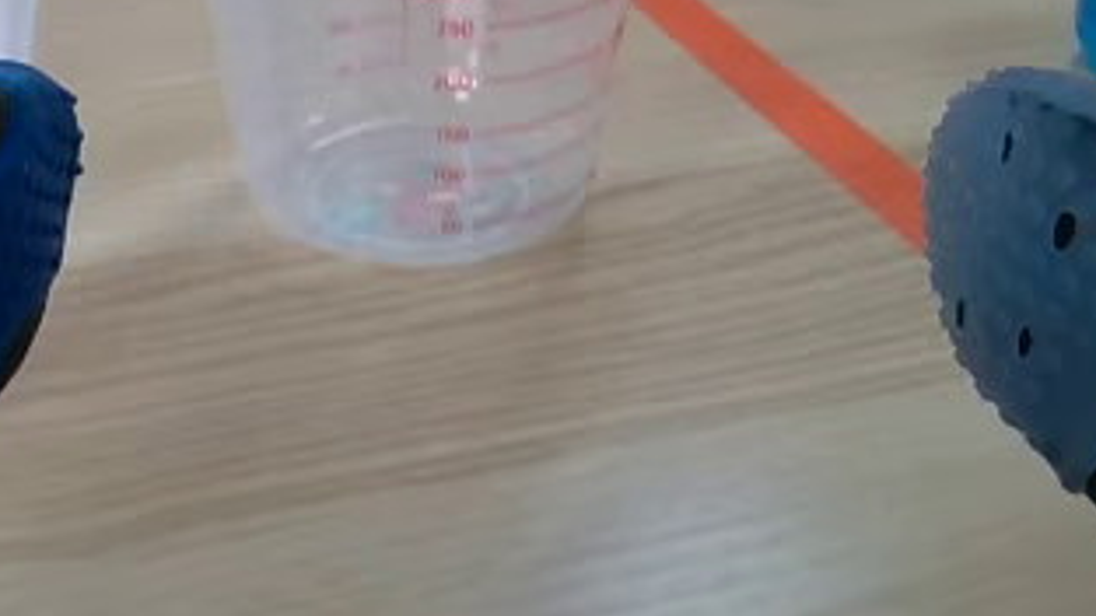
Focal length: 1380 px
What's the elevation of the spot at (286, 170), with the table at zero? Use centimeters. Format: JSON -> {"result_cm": 1.8}
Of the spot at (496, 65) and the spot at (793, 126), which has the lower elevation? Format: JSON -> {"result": "spot at (793, 126)"}
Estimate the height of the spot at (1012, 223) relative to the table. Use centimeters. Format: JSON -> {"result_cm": 9.4}
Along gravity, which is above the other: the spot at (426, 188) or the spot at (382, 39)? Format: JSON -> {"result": "spot at (382, 39)"}
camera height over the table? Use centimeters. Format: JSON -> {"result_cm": 15.3}
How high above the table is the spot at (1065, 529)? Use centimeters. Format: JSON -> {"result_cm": 0.0}
